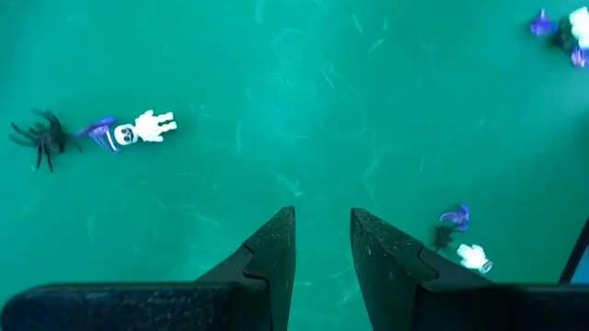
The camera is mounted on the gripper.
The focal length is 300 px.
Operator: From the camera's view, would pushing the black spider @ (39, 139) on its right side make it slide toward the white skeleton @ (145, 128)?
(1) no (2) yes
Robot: 1
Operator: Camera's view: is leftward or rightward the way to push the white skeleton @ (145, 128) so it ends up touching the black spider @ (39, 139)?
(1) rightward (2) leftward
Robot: 2
